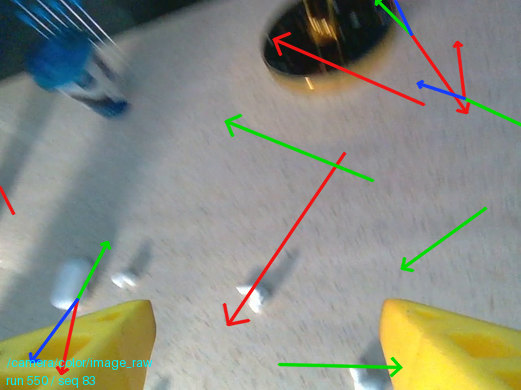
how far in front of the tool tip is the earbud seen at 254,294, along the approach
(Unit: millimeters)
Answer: 152 millimeters
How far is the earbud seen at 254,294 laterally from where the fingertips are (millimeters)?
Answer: 9 millimeters left
